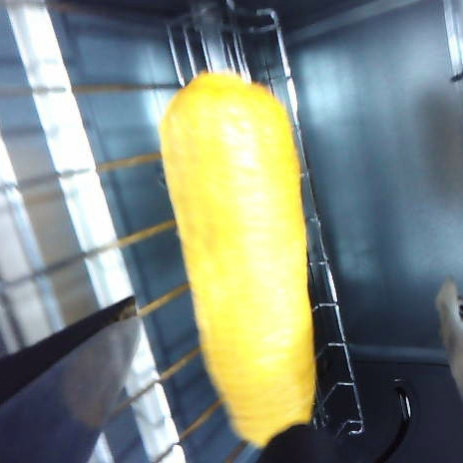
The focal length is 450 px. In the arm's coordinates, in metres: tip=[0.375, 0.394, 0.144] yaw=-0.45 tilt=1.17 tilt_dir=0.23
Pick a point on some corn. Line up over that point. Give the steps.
Corn: pixel (240, 264)
Spot straight below the gripper: (292, 309)
Offset right in the image ≈ -0.015 m
Offset up in the image ≈ 0.011 m
Image right, in the arm's axes = (cos(yaw), sin(yaw)) = (cos(-0.45), sin(-0.45)) = (0.900, -0.435)
Image up, in the arm's axes = (-sin(yaw), cos(yaw)) = (0.435, 0.900)
Move = offset right · image right + offset up · image up = -0.015 · (0.900, -0.435) + 0.011 · (0.435, 0.900) = (-0.009, 0.016) m
New position = tip + move = (0.375, 0.394) + (-0.009, 0.016) = (0.366, 0.410) m
Length of the move = √((-0.009)² + 0.016²) = 0.018 m
Lined up before moving (within 0.02 m)? 0.018 < 0.02, so yes
